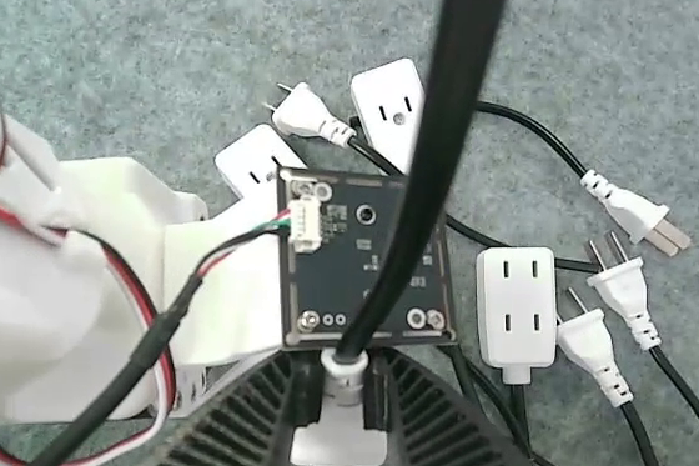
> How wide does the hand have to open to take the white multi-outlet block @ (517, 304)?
In reality, the white multi-outlet block @ (517, 304) is 1.2 in wide.
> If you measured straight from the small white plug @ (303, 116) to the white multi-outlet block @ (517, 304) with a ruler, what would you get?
distance from the small white plug @ (303, 116) to the white multi-outlet block @ (517, 304) is roughly 4.9 in
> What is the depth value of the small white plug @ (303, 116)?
Measured from the camera, the small white plug @ (303, 116) is 10.0 in away.
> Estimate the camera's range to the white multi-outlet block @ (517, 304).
The estimated depth of the white multi-outlet block @ (517, 304) from the camera is 9.1 in.
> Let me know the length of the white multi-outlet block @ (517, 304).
The true length of the white multi-outlet block @ (517, 304), not its pixel size, is 2.2 in.
